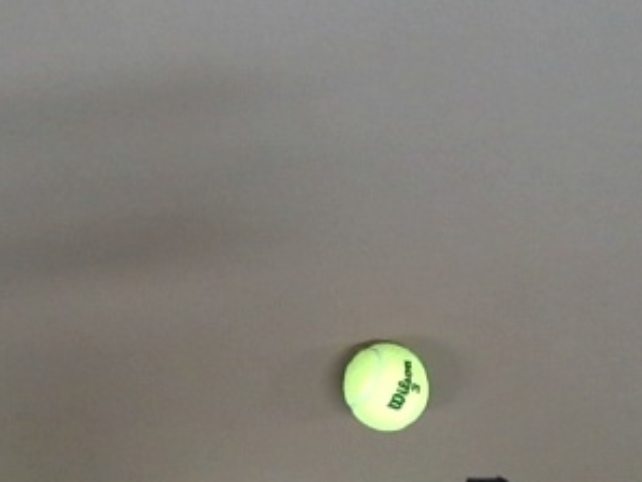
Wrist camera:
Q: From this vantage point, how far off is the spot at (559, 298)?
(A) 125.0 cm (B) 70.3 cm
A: (B) 70.3 cm
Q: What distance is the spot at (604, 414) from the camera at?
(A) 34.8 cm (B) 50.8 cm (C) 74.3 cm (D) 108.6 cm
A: (C) 74.3 cm
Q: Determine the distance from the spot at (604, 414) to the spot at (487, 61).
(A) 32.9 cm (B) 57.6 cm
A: (A) 32.9 cm
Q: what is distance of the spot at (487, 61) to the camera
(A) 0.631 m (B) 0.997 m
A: (A) 0.631 m
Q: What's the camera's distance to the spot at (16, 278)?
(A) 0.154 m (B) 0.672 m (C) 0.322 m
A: (B) 0.672 m
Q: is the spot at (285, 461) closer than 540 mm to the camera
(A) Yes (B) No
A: (B) No
